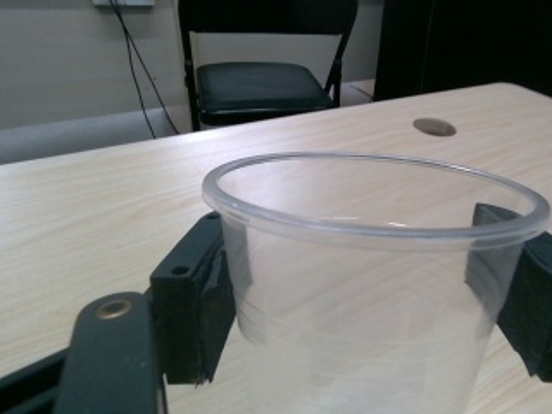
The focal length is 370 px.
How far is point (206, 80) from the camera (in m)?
1.107
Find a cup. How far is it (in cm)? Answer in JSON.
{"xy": [370, 288], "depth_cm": 6.1}
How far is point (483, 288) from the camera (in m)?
0.065
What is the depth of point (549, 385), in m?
0.182
